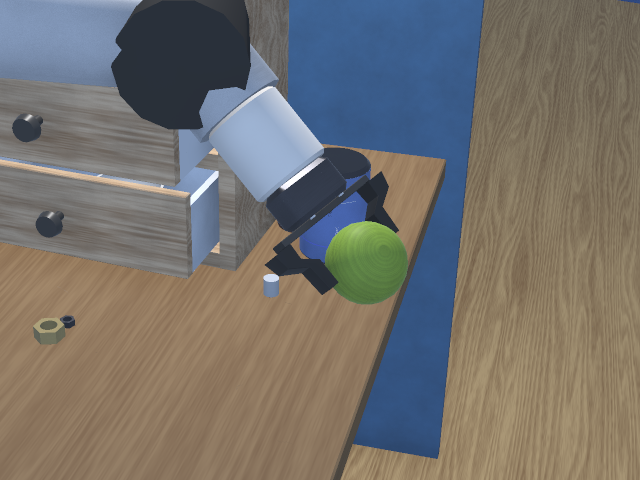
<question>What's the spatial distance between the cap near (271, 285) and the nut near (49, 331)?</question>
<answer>The distance is about 8.9 in.</answer>
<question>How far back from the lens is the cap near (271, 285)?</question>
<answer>45.8 in from the camera.</answer>
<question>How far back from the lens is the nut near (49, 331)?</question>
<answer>Its depth is about 42.5 in.</answer>
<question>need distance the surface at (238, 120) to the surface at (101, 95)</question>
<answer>About 9.8 in.</answer>
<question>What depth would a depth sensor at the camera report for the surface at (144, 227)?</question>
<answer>The depth is 45.1 in.</answer>
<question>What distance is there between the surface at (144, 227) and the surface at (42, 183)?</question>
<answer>That's roughly 4.6 in.</answer>
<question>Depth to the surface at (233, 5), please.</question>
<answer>I'd say 34.5 in.</answer>
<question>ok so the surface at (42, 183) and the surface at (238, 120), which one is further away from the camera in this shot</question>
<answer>The surface at (42, 183) is the more distant one.</answer>
